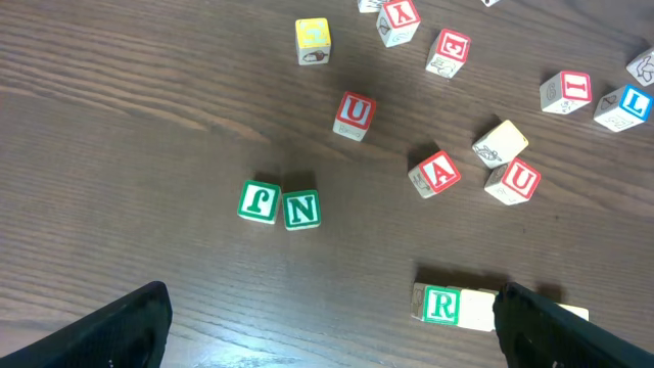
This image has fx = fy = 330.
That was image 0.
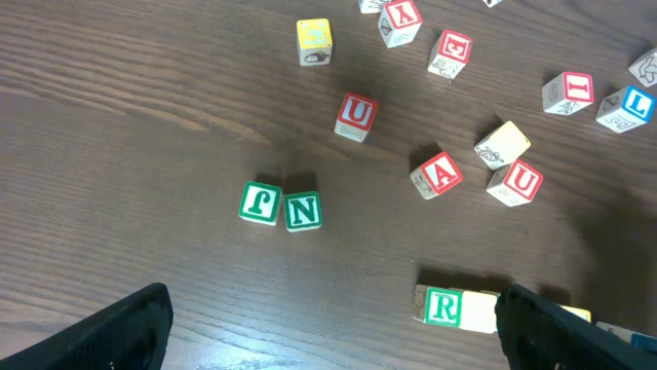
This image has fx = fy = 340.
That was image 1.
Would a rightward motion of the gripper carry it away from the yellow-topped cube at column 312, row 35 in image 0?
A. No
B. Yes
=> B
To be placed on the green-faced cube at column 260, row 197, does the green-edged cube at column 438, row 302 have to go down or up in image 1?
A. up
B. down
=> A
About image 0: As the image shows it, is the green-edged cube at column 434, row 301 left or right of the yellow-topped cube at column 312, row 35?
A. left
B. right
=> B
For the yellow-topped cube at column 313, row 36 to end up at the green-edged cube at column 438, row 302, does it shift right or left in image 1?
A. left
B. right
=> B
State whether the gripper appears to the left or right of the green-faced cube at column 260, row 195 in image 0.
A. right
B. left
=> A
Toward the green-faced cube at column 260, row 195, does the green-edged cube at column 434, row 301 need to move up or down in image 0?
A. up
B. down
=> A
